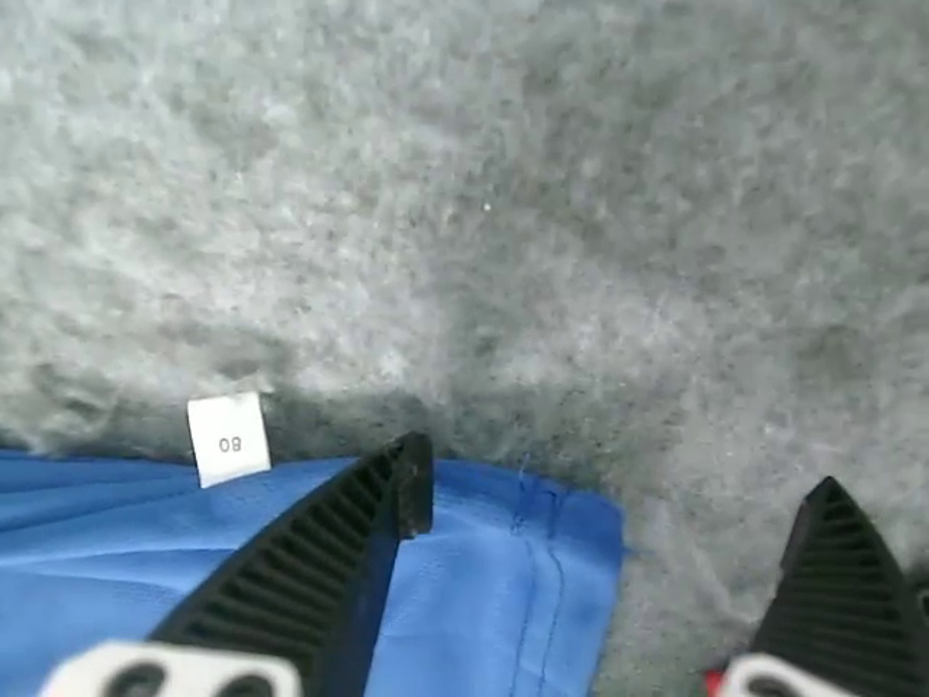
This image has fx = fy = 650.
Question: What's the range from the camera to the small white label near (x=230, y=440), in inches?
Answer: around 5.4 inches

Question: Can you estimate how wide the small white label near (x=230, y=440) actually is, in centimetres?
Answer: around 1.5 centimetres

